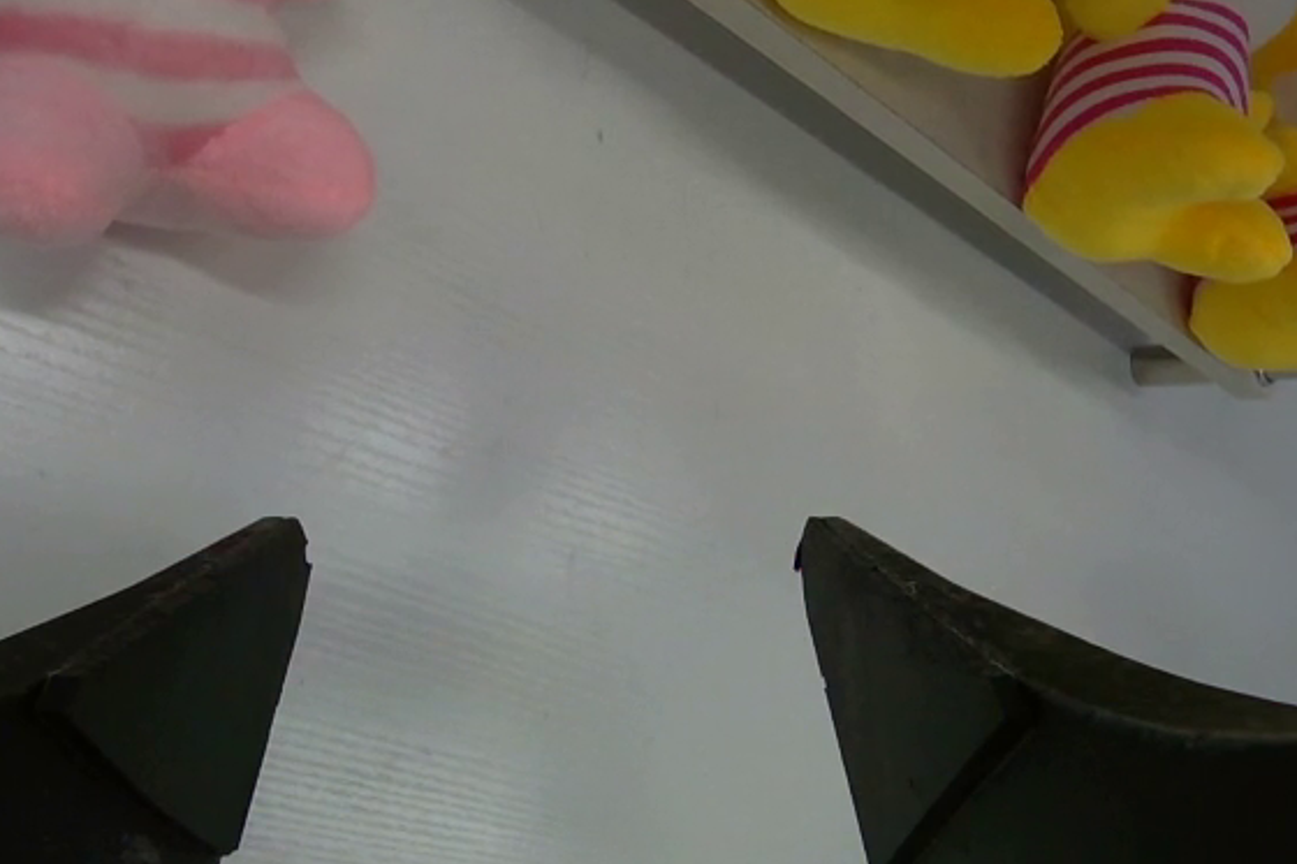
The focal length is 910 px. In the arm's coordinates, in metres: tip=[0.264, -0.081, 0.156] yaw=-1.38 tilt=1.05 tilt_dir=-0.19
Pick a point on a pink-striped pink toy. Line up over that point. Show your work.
Pink-striped pink toy: pixel (110, 77)
Spot straight below the gripper: (304, 514)
Gap right in the picture: about -0.060 m
Gap up in the picture: about 0.094 m
Picture right, in the arm's axes = (cos(yaw), sin(yaw)) = (cos(-1.38), sin(-1.38)) = (0.190, -0.982)
Picture up, in the arm's axes = (-sin(yaw), cos(yaw)) = (0.982, 0.190)
Move = gap right * picture right + gap up * picture up = -0.060 * (0.190, -0.982) + 0.094 * (0.982, 0.190) = (0.081, 0.077) m
Target = tip + move = (0.264, -0.081) + (0.081, 0.077) = (0.345, -0.004) m
Length of the move = sqrt(0.081^2 + 0.077^2) = 0.112 m
Lined up before moving (within 0.02 m)? 0.112 >= 0.02, so no
